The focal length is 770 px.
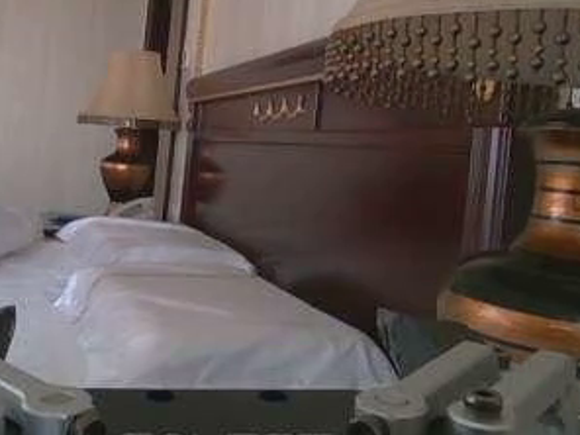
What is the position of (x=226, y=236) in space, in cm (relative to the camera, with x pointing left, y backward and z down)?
(19.2, -229.9, 5.3)

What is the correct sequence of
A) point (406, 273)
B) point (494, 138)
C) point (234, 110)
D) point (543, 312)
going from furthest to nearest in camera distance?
point (234, 110) → point (406, 273) → point (494, 138) → point (543, 312)

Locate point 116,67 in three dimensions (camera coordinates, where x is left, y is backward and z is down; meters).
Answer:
(0.719, -3.105, -0.626)

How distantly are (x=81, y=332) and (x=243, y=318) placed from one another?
1.178 ft

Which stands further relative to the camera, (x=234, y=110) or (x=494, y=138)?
(x=234, y=110)

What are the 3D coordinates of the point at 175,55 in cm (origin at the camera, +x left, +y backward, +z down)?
(51.9, -342.8, -73.9)

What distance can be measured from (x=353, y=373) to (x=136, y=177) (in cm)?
218.9

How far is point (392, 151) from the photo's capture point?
133.7 centimetres

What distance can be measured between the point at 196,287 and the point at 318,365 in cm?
39.2

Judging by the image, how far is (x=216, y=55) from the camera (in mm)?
2732

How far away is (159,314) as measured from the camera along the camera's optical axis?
1.181 metres

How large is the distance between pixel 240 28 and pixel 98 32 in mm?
2171

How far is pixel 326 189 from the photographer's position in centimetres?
161.1

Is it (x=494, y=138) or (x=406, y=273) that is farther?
(x=406, y=273)

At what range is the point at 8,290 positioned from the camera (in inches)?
66.82

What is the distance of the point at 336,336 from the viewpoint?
116.8 cm

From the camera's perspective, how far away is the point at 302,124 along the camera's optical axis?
1743 millimetres

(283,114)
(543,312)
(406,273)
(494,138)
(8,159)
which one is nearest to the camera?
(543,312)

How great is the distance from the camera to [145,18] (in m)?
4.439

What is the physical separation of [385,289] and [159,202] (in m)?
2.047

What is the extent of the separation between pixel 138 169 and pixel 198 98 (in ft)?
2.109

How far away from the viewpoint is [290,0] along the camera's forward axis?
2.014 meters

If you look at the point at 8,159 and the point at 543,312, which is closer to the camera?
the point at 543,312
